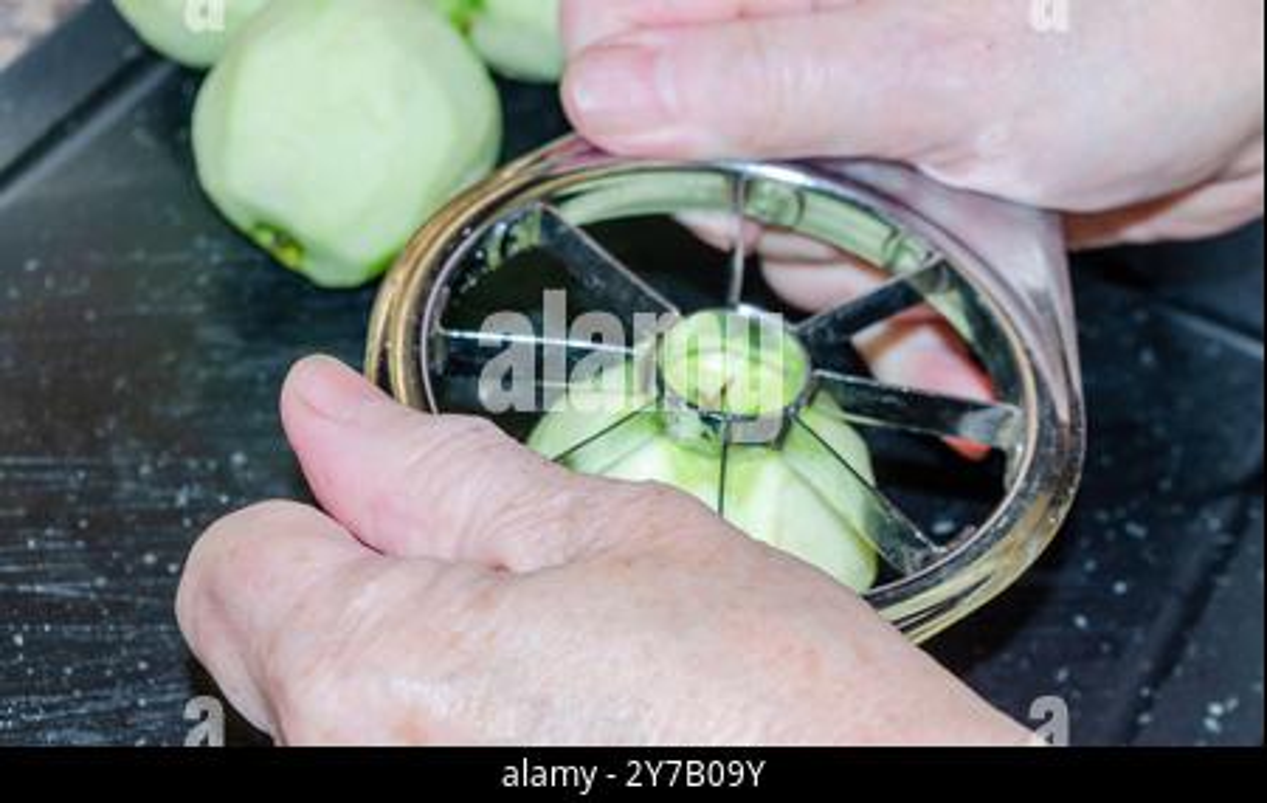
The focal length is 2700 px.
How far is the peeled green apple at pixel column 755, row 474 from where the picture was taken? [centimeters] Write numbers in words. forty centimetres
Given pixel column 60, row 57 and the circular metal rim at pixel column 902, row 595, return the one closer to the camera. the circular metal rim at pixel column 902, row 595
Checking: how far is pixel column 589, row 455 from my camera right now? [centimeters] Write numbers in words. forty centimetres
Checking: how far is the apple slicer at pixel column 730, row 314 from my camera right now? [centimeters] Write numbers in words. forty-two centimetres
